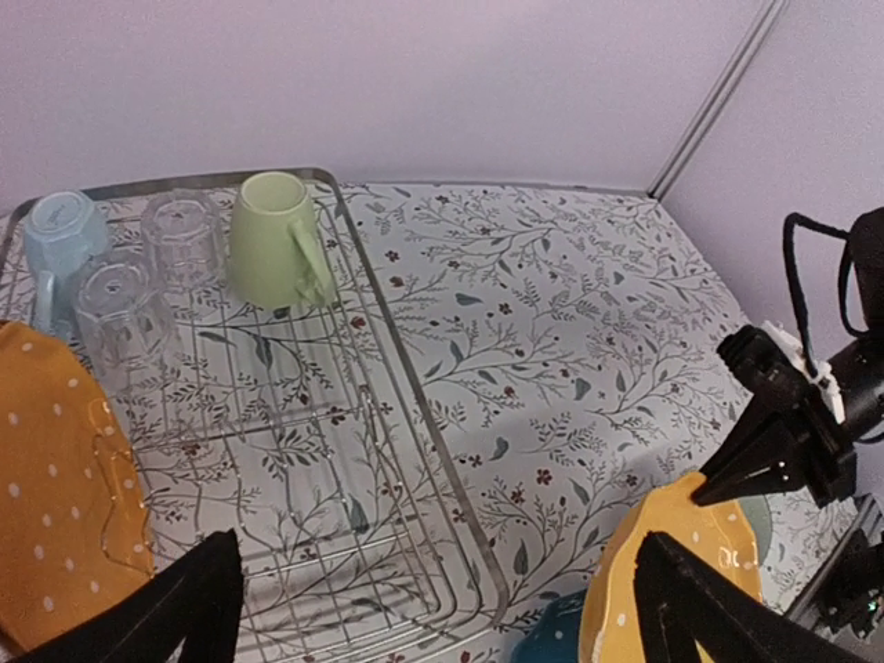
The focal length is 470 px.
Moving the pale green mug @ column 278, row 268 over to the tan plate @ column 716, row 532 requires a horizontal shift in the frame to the right.
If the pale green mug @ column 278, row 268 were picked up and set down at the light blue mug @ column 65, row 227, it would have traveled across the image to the left.
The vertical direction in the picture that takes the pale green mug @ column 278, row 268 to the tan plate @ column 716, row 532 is down.
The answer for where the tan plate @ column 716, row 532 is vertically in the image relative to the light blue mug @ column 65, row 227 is down.
